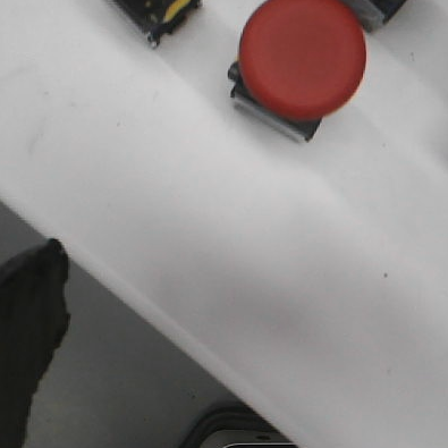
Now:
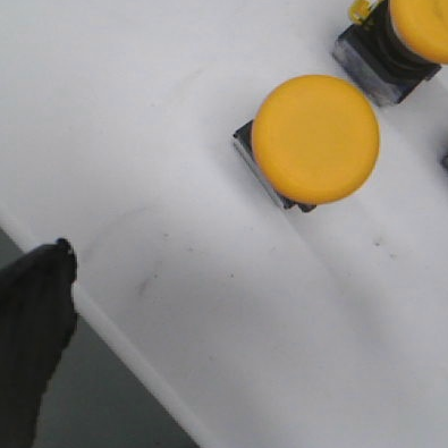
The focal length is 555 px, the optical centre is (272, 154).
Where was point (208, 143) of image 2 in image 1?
out of view
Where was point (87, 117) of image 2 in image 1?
out of view
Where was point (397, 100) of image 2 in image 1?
out of view
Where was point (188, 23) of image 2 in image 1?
out of view
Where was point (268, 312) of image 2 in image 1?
[158, 155]
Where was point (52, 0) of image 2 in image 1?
out of view
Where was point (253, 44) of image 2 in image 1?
out of view
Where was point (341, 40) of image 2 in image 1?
out of view
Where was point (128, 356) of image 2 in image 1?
[25, 212]
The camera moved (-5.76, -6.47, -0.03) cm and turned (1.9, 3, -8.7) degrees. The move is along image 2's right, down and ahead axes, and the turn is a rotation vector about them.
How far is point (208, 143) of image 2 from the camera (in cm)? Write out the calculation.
Match in image 1: out of view, so can't triangulate
Depth ~ 23.0 cm
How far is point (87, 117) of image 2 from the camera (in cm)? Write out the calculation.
Match in image 1: out of view, so can't triangulate
Depth ~ 22.5 cm
